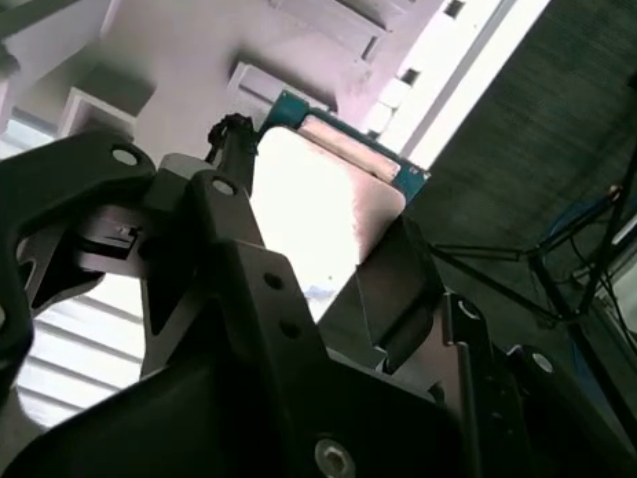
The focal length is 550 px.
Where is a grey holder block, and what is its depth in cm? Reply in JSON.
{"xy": [344, 25], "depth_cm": 26.1}
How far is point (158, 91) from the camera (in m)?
0.30
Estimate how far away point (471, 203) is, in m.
1.28
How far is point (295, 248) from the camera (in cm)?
15.7
